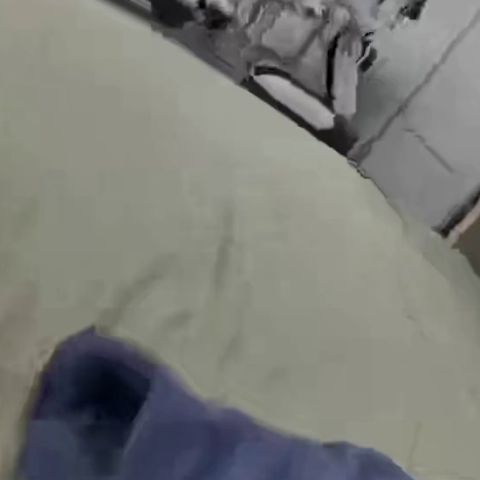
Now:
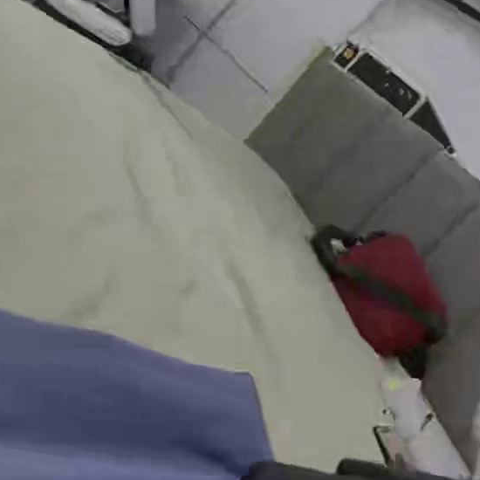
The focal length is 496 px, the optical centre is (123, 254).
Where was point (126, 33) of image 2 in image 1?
[330, 116]
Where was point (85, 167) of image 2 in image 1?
[385, 303]
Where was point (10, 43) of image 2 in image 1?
[301, 173]
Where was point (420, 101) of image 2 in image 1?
out of view
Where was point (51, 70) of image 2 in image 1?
[332, 199]
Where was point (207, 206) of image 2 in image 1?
[449, 326]
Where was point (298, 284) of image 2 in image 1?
out of view
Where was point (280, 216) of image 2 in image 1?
out of view
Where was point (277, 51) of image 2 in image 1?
[467, 137]
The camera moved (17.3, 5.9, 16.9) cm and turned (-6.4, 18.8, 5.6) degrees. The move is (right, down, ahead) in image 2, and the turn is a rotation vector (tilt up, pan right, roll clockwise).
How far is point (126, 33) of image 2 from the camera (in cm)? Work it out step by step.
Same point in image 1: (330, 116)
Lens distortion: too large to triangulate
Estimated depth ≈ 244.7 cm
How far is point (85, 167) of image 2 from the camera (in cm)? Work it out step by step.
Same point in image 1: (385, 303)
Lens distortion: too large to triangulate
Estimated depth ≈ 50.0 cm
